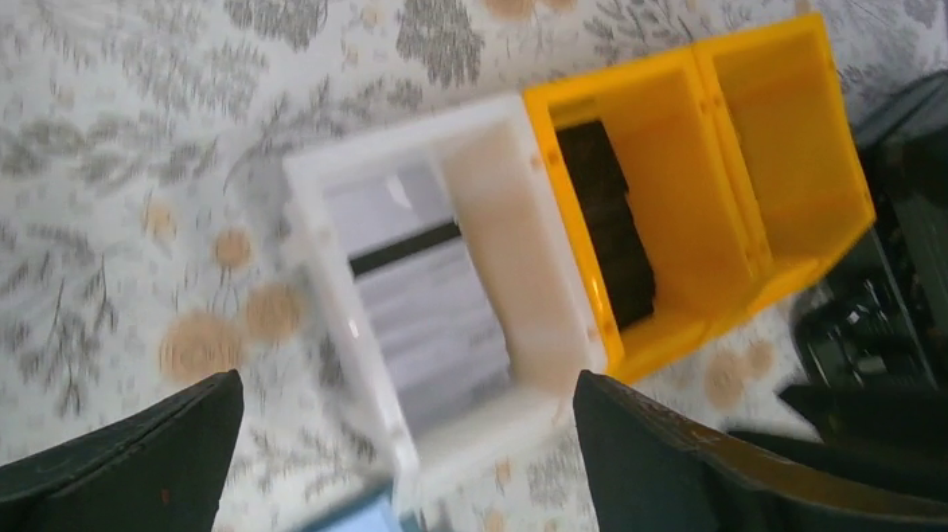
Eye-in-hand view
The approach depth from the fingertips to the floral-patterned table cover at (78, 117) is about 0.164 metres.
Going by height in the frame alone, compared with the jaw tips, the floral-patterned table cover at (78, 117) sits higher.
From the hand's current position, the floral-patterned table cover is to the left.
